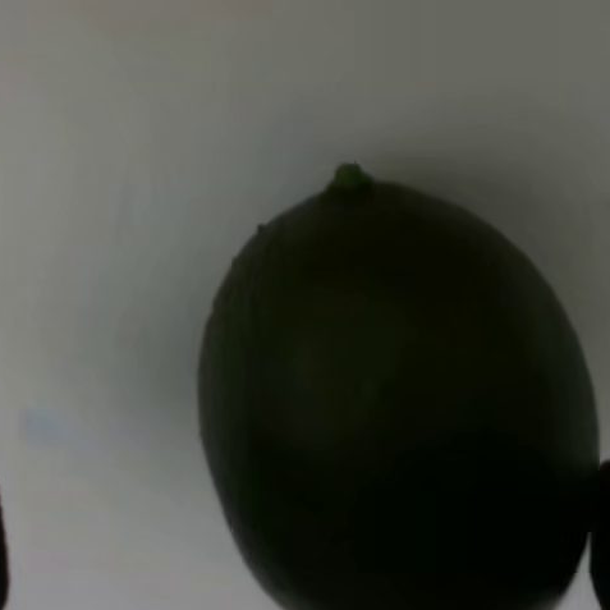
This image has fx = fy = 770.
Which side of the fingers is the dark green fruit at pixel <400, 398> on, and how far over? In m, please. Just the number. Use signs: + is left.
-0.012
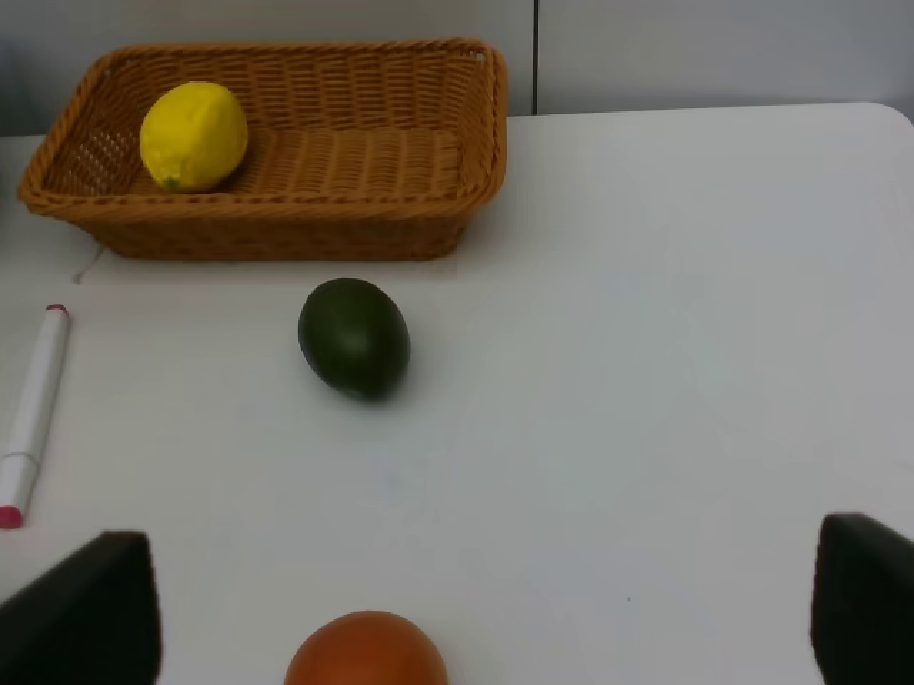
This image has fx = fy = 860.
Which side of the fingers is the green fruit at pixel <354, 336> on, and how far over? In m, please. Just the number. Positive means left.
+0.056
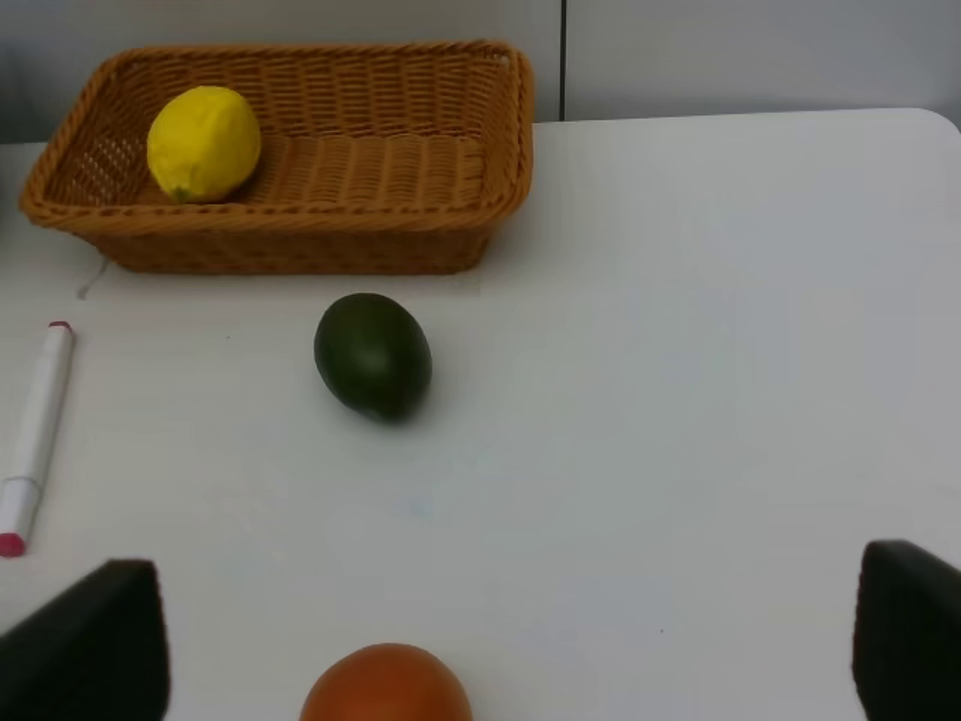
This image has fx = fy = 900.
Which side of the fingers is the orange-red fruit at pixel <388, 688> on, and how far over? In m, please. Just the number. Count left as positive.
+0.037
